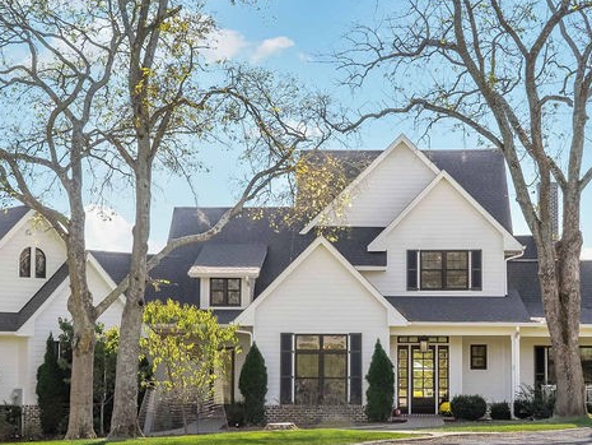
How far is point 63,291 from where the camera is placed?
3289 cm

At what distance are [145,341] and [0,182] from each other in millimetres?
5607

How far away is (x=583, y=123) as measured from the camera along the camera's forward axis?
86.3ft

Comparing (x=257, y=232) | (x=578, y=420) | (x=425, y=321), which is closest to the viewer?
(x=578, y=420)

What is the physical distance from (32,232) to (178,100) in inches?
463

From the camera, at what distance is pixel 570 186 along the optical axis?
26.2 meters

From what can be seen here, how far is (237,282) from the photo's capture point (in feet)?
112

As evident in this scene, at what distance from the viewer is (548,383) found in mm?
34651

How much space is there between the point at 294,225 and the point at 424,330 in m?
6.87

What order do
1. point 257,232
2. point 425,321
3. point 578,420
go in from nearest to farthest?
point 578,420 < point 425,321 < point 257,232

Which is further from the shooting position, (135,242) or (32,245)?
(32,245)

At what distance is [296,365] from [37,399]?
745cm

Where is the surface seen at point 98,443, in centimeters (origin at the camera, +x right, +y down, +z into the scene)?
(-373, 417, 2090)

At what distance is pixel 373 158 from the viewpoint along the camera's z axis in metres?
37.6

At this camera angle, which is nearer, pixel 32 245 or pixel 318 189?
pixel 318 189

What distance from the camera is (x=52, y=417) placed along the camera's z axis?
3100 centimetres

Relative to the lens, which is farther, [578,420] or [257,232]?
[257,232]

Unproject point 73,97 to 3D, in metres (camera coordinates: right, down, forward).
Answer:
(-5.14, -2.87, 25.98)

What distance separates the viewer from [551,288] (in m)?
26.0

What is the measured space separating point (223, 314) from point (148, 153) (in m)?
9.36

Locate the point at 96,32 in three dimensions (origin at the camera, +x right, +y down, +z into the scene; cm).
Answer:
(-465, -441, 2624)

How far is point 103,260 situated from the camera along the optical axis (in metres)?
37.7

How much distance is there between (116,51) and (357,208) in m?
12.6
